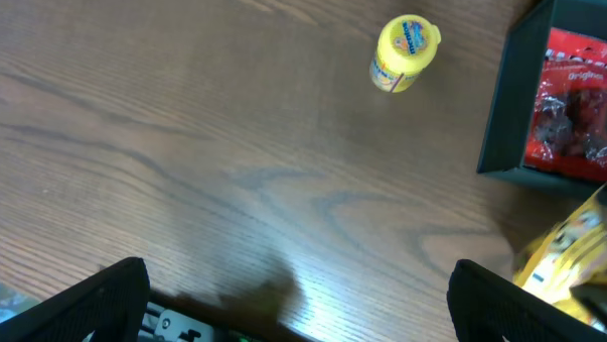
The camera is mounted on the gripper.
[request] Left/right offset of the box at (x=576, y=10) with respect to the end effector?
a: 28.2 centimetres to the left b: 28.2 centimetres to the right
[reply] b
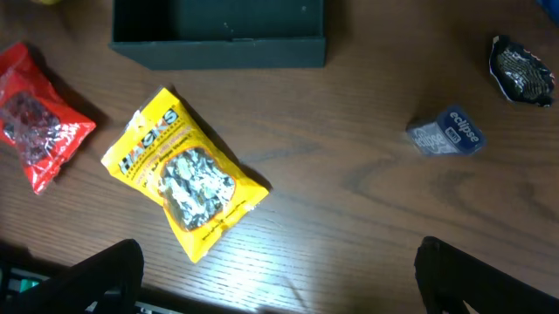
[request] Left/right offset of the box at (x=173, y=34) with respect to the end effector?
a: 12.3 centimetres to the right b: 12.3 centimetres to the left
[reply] b
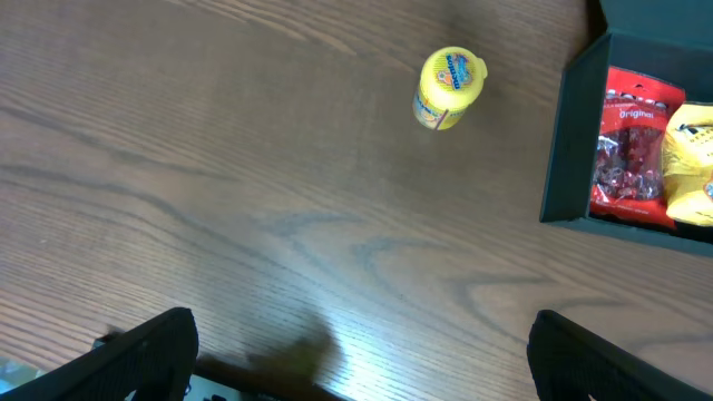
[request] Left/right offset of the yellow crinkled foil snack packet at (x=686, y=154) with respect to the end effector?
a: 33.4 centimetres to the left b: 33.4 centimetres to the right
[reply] b
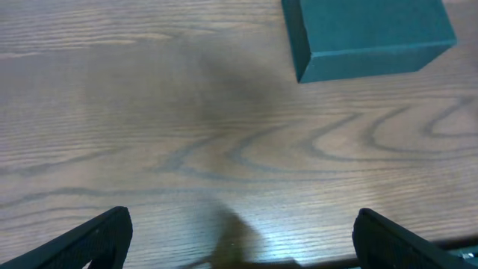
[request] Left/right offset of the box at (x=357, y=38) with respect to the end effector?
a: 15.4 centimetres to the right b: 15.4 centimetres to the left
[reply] a
